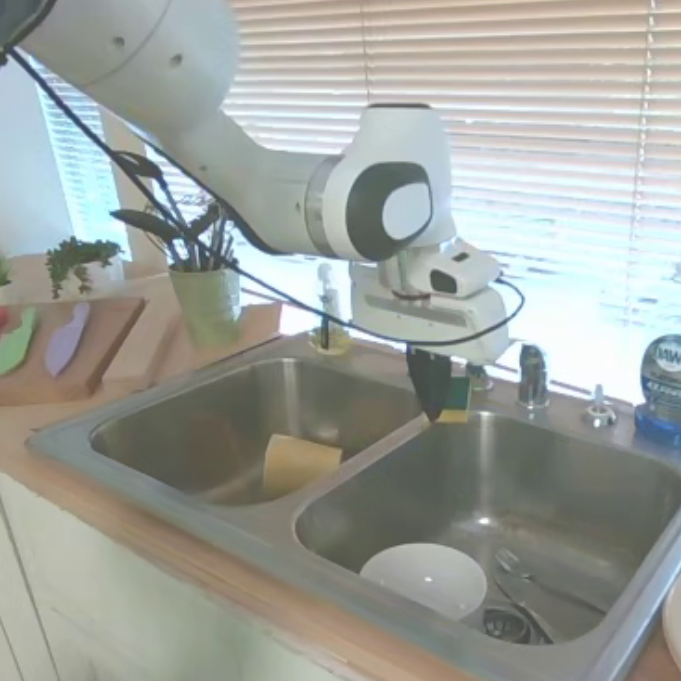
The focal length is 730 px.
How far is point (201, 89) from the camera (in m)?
0.458
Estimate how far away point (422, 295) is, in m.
0.759
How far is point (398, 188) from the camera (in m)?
0.631
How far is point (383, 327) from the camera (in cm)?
82.7
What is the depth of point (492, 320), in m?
0.735
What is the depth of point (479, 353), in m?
0.750
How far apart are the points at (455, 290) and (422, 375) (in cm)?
14.9
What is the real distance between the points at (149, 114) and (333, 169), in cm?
19.2
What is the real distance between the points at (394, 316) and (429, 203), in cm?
16.6
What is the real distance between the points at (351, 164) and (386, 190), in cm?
3.9
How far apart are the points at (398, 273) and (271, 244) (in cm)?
12.7
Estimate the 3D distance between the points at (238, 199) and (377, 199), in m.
0.135
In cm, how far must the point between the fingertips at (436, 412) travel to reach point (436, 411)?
1.9
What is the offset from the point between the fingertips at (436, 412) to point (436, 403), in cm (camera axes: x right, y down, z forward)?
0.0, -1.1, -2.5
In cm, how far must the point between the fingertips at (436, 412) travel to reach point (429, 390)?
3.9
